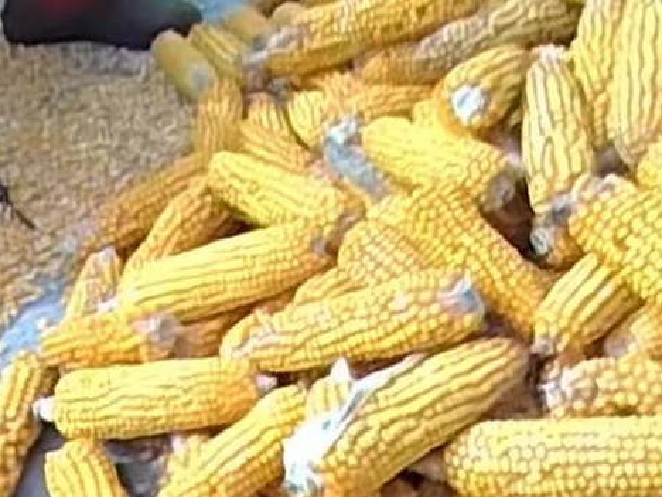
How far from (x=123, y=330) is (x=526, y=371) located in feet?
0.968

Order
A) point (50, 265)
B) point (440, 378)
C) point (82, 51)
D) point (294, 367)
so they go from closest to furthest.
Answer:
point (440, 378) → point (294, 367) → point (50, 265) → point (82, 51)

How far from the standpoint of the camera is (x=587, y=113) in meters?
0.825

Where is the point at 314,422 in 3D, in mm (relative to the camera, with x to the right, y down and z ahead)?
(-10, 106, 663)

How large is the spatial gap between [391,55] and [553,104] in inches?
7.53

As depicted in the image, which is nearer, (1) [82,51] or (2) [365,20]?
(2) [365,20]

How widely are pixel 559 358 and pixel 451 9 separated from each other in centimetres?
35.5

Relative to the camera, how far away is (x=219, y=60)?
124.6 cm

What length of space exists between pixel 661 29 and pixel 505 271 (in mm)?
223

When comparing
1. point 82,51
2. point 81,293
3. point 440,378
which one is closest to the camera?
point 440,378

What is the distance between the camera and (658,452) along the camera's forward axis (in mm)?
641

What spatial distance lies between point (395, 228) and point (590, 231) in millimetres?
142

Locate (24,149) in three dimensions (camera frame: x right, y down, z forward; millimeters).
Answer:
(-331, -107, 1156)

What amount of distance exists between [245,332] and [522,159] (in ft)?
0.790

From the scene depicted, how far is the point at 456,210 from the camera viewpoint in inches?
30.01

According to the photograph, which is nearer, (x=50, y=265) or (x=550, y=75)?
(x=550, y=75)

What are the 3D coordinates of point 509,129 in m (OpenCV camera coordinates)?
(0.135, -0.090, 0.843)

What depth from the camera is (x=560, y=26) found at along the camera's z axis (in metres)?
0.964

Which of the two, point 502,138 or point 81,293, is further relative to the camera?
point 81,293

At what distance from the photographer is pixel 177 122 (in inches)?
46.44

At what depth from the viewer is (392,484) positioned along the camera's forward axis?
2.373 feet

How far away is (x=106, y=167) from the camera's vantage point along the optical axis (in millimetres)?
1135

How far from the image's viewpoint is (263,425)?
738mm
